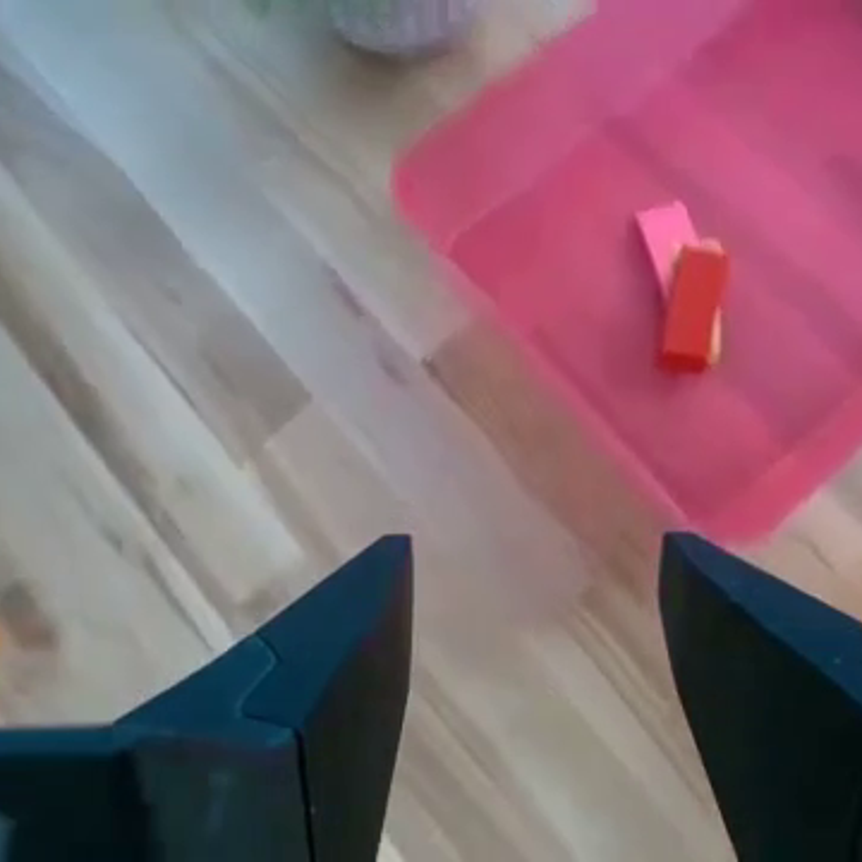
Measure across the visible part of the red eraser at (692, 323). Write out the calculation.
Physical span ≈ 5.0 cm
Opposite edges: (687, 369), (703, 246)
Apparent span = √((703 - 687)² + (369 - 246)²) = 124 px
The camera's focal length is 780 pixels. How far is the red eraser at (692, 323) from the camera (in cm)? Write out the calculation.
Distance from the camera = focal length · physical span / apparent span = 780 · 5.0 / 124 = 31.5 cm
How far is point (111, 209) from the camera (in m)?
0.362
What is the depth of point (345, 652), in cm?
7.1
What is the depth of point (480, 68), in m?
0.366
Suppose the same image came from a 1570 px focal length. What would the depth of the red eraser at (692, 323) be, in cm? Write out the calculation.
Distance from the camera = focal length · physical span / apparent span = 1570 · 5.0 / 124 = 63.3 cm
